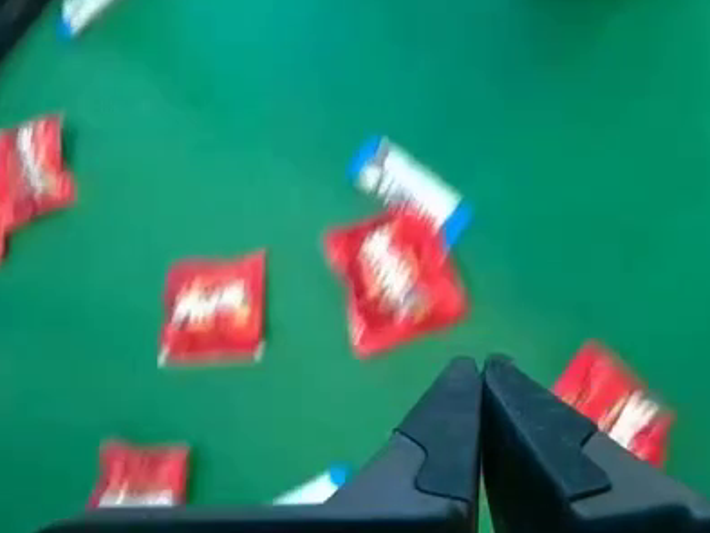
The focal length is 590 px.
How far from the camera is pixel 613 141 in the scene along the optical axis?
33.3cm

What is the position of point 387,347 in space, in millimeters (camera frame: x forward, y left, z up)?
(359, -21, -50)

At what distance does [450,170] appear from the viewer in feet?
1.224

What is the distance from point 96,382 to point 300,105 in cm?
25.0

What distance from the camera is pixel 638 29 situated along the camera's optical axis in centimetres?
34.5

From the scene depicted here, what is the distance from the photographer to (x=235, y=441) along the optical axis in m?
0.386

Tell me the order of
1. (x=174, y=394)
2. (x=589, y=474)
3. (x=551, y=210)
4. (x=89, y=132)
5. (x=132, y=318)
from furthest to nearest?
(x=89, y=132) > (x=132, y=318) > (x=174, y=394) > (x=551, y=210) > (x=589, y=474)

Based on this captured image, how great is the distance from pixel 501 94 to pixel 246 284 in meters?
0.211

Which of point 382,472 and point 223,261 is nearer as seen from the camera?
point 382,472

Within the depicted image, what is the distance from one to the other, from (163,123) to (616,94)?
343 mm

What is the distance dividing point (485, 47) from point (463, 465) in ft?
1.215

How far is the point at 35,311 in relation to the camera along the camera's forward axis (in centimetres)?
49.2

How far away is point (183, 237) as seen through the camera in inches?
17.69

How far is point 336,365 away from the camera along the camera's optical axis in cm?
37.1

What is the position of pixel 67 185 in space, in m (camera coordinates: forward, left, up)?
(0.515, 0.234, 0.067)

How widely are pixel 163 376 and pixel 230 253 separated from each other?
3.81 inches

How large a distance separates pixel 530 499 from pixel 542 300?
273 millimetres

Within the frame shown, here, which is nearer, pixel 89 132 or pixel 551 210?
pixel 551 210

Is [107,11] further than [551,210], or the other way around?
[107,11]

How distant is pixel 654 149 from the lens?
0.322 metres

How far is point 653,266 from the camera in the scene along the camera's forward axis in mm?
306

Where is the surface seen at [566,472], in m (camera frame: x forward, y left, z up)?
(0.061, -0.023, -0.022)

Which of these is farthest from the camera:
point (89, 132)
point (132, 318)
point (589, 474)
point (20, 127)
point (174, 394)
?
point (20, 127)
